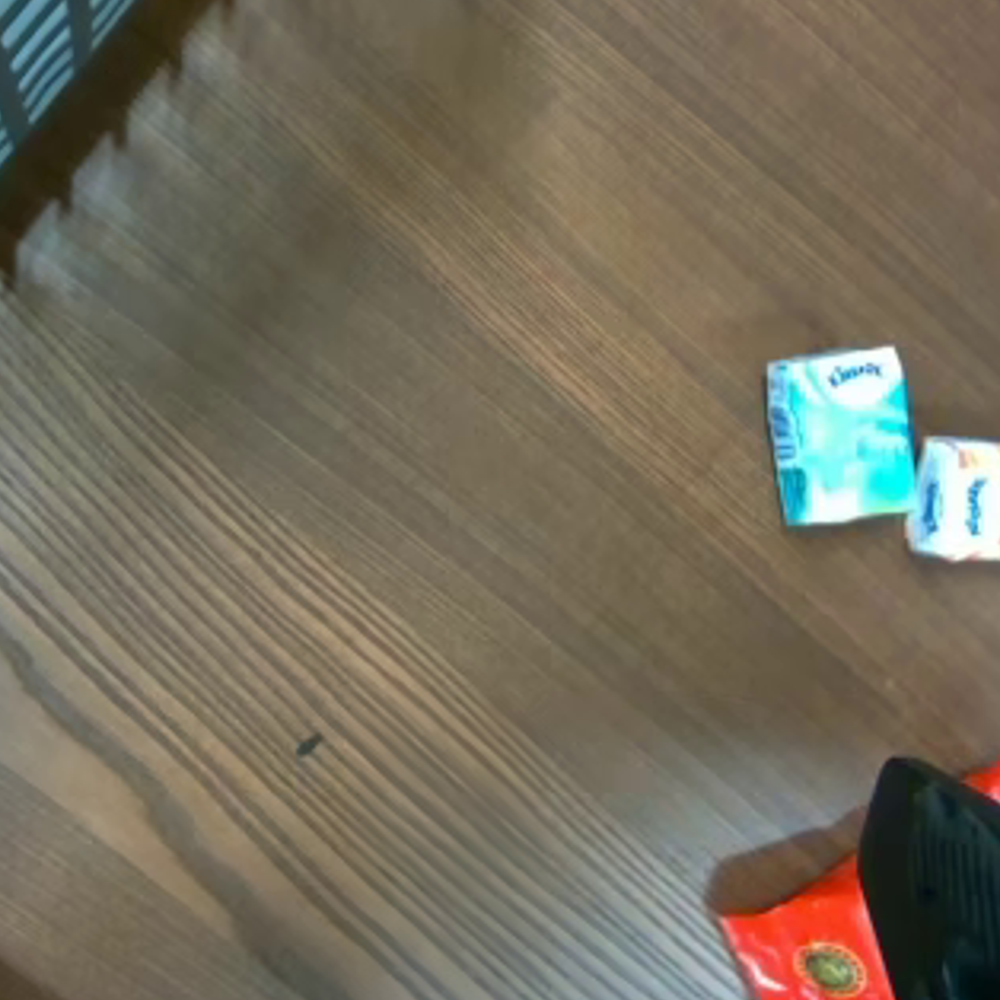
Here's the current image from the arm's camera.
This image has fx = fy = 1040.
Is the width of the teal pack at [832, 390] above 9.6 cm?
No.
